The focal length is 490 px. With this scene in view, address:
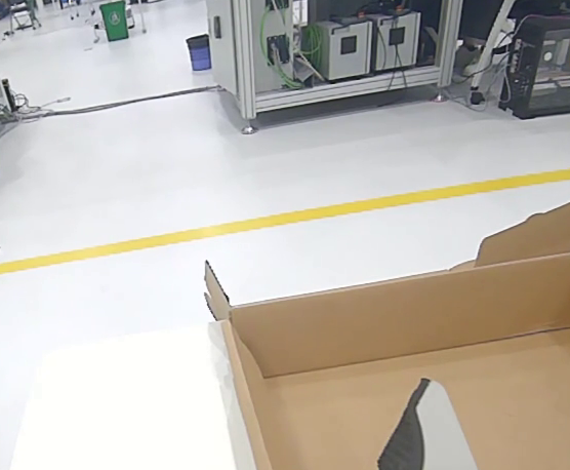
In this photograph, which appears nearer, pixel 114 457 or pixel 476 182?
pixel 114 457

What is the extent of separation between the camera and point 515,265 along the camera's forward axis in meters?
0.454

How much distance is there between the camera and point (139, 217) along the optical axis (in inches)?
90.49

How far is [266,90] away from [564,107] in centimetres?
157.8

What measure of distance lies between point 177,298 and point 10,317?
2.075 ft

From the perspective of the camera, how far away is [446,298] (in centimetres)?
44.6

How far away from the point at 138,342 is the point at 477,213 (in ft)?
6.318

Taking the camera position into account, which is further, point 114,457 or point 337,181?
point 337,181

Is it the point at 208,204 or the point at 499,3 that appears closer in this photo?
the point at 208,204

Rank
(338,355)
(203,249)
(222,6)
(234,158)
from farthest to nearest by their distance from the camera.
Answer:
(222,6)
(234,158)
(203,249)
(338,355)

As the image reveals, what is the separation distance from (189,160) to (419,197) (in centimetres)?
123.2

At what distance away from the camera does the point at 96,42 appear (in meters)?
5.967

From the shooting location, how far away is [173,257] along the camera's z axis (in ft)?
6.408

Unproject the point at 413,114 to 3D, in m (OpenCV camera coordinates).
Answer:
(0.693, -0.649, 3.214)

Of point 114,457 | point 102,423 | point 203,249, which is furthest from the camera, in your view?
point 203,249

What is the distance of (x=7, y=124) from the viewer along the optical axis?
3810 millimetres

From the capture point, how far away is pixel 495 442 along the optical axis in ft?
1.179

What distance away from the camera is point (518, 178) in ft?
8.005

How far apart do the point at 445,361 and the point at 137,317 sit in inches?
52.99

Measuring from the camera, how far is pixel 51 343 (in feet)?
4.914

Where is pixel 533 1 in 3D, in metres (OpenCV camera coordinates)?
(1.337, -1.256, 3.357)

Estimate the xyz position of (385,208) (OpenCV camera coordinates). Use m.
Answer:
(0.399, -0.094, 2.231)

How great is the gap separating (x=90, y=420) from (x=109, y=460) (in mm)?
49
